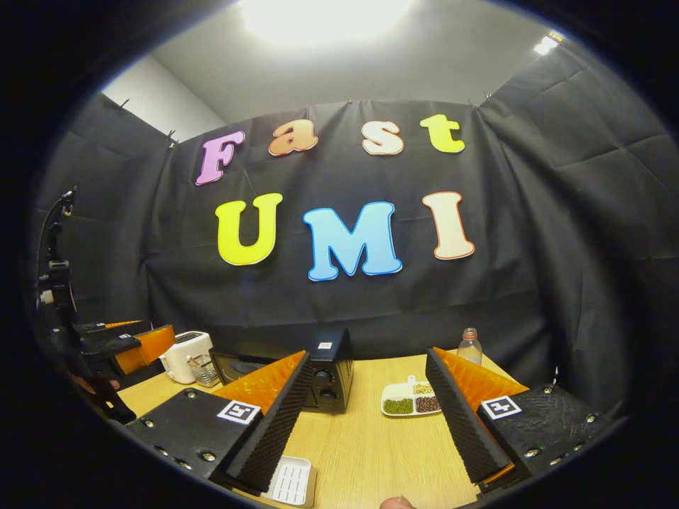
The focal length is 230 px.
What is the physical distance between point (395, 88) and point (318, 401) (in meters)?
1.548

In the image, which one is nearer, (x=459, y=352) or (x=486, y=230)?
(x=459, y=352)

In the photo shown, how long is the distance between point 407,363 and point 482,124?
124.9 centimetres

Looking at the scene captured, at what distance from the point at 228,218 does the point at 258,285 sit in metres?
0.349

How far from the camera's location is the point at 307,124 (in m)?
0.883

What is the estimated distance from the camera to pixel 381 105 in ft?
2.845

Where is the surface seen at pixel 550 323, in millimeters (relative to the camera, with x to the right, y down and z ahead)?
(775, 293, 530)

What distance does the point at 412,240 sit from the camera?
754 millimetres

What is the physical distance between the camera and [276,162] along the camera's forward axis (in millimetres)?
873

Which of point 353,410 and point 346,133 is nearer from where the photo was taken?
point 353,410

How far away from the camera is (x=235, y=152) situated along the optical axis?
91.4cm

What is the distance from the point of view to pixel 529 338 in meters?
0.596

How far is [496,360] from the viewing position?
621 mm

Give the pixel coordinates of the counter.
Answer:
(363, 438)

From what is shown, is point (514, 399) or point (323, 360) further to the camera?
point (323, 360)

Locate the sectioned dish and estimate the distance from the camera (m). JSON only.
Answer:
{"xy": [411, 399], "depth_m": 0.405}

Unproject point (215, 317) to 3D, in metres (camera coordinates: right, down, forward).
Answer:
(-0.540, 0.296, 0.838)

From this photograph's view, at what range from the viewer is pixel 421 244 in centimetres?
74.6

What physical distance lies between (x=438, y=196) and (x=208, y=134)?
4.027ft
